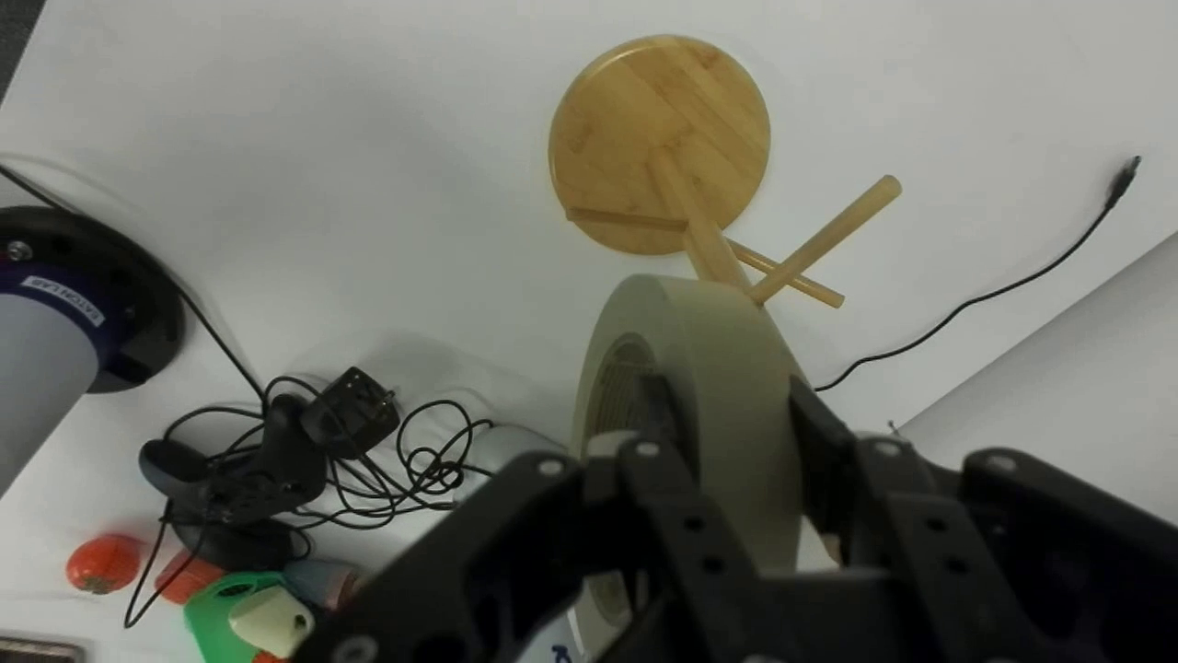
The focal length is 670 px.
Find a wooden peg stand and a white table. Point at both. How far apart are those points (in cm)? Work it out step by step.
Wooden peg stand: at (663, 110), depth ≈ 47.4 cm
White table: at (405, 183), depth ≈ 49.6 cm
Difference in the image plane ≈ 19.3 cm
Depth difference = 49.6 - 47.4 = 2.2 cm
Total distance = √(difference in the image plane² + depth difference²) = √(19.3² + 2.2²) = 19.4 cm
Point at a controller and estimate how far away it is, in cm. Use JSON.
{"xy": [259, 470], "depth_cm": 57.6}
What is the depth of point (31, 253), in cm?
47.4
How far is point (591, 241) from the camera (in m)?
0.540
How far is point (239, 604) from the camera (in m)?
0.649
